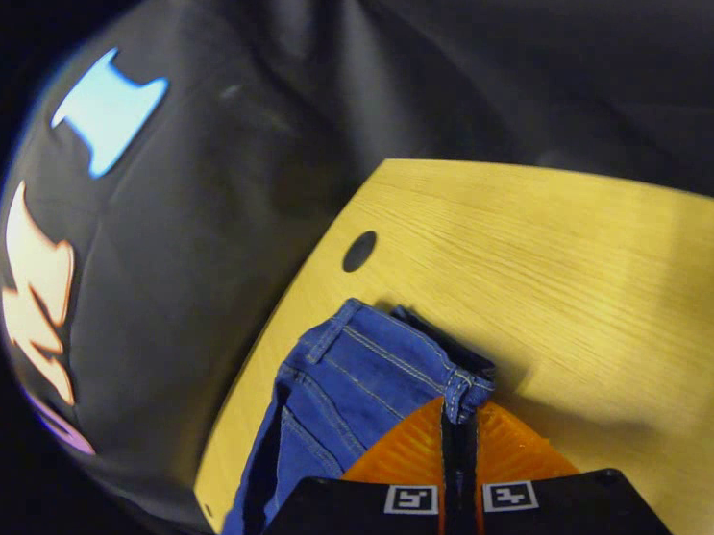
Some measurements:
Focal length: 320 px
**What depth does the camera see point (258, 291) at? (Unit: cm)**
49.3

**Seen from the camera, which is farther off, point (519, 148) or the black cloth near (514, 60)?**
point (519, 148)

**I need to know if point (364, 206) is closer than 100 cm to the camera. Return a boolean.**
True

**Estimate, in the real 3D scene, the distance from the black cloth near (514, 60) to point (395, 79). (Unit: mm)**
210

